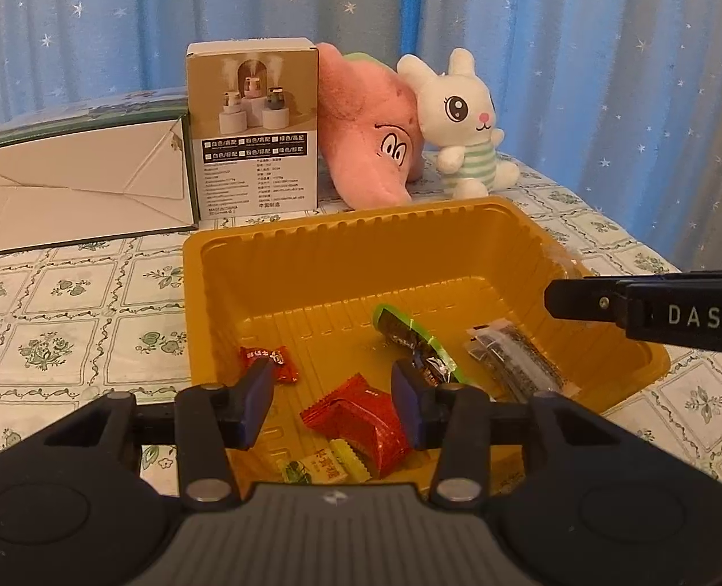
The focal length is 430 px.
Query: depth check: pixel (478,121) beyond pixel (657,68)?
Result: No.
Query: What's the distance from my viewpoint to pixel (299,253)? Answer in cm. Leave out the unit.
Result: 30.5
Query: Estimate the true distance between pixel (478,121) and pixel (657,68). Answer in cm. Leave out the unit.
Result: 52.7
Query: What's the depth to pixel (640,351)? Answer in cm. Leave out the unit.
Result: 23.3
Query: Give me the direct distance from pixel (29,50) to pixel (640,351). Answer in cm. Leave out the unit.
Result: 97.2
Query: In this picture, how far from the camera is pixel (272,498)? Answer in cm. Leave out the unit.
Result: 6.0
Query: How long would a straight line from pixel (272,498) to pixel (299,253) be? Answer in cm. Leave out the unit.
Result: 25.5
